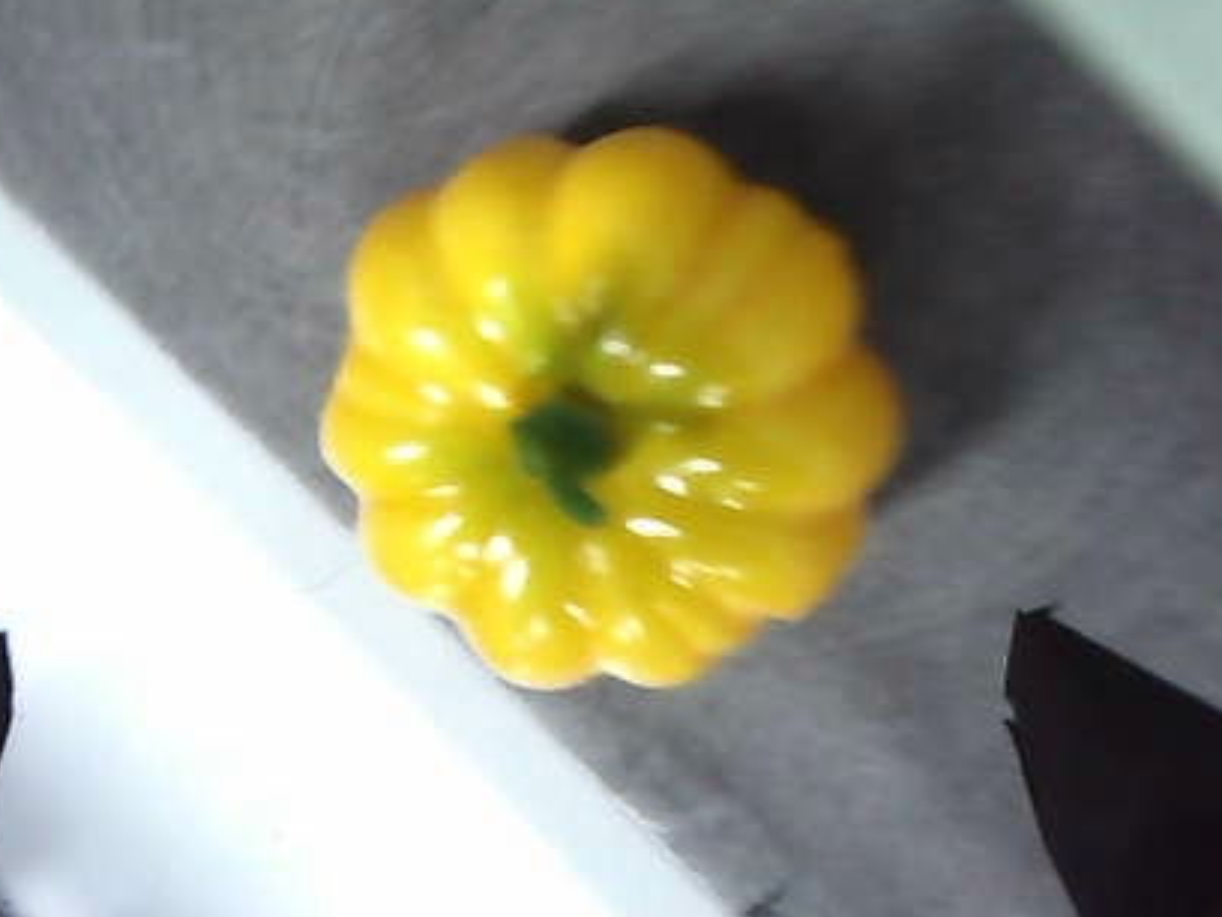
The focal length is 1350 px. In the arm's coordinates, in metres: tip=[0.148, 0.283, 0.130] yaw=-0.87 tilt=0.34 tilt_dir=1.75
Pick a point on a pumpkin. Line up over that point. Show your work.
Pumpkin: at (612, 412)
Going straight down, the gripper lands at: (641, 478)
Gap right in the image ≈ -0.004 m
Gap up in the image ≈ 0.009 m
Image right, in the arm's axes = (cos(yaw), sin(yaw)) = (cos(-0.87), sin(-0.87)) = (0.645, -0.764)
Image up, in the arm's axes = (-sin(yaw), cos(yaw)) = (0.764, 0.645)
Move = gap right × image right + gap up × image up = -0.004 × (0.645, -0.764) + 0.009 × (0.764, 0.645) = (0.004, 0.009) m
Target = tip + move = (0.148, 0.283) + (0.004, 0.009) = (0.152, 0.292) m
Distance to move = √(0.004² + 0.009²) = 0.010 m
Lined up to begin with (within 0.02 m)? 0.010 < 0.02, so yes
